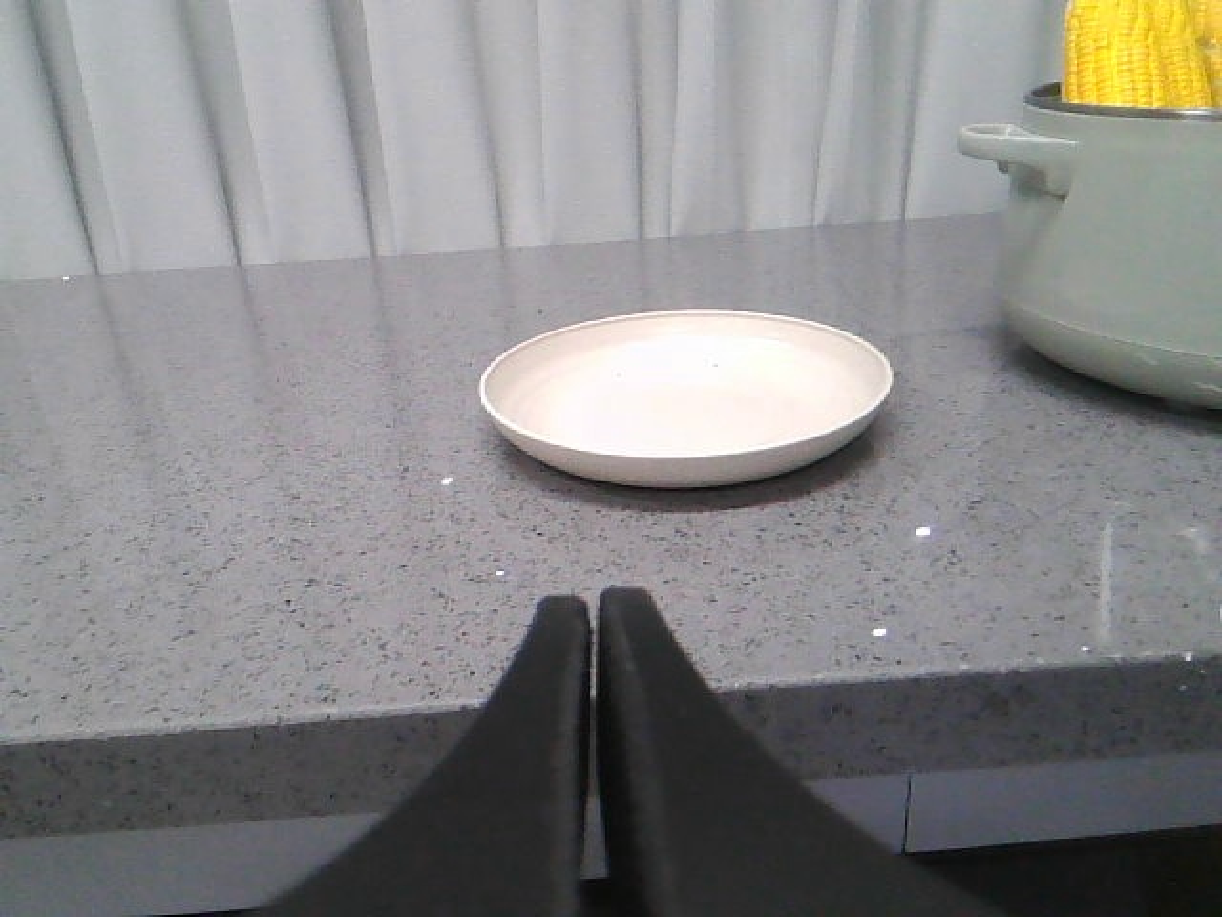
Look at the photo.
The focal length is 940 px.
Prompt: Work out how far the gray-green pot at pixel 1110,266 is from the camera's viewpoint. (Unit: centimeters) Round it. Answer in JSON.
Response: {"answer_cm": 42}

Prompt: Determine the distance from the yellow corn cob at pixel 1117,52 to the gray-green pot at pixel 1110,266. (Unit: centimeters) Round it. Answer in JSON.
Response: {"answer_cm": 13}

